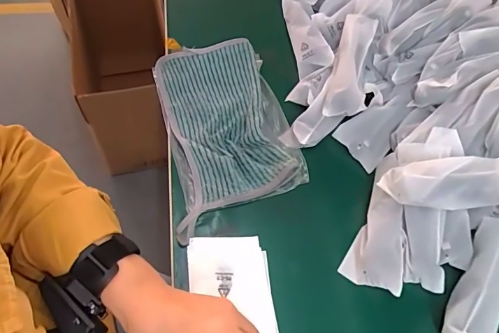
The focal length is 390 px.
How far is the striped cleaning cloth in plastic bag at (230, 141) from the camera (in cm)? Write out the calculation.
Opposite edges: (170, 39), (196, 222)
Actual span: about 22.4 cm
Apparent span = sqrt((196 - 170)^2 + (222 - 39)^2) = 185 px
Distance from the camera = focal length * actual span / apparent span = 390 * 22.4 / 185 = 47.2 cm
